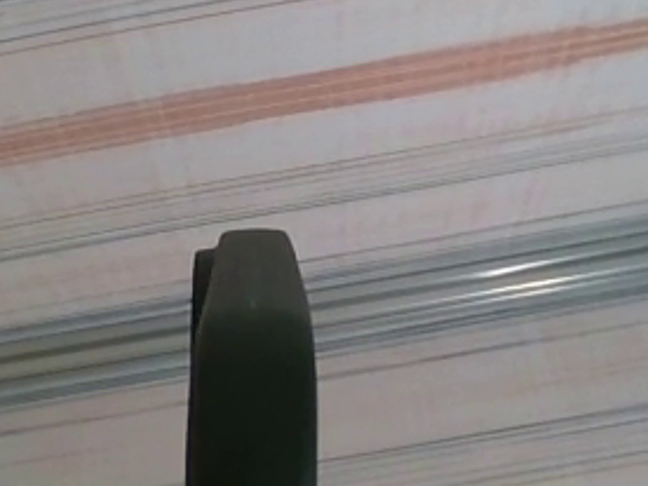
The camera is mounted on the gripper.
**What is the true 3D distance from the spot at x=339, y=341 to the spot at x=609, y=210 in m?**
0.261 m

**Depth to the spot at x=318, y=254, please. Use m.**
0.788 m

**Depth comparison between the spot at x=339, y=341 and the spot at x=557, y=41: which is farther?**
the spot at x=339, y=341

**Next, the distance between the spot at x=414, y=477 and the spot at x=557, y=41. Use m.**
0.388 m

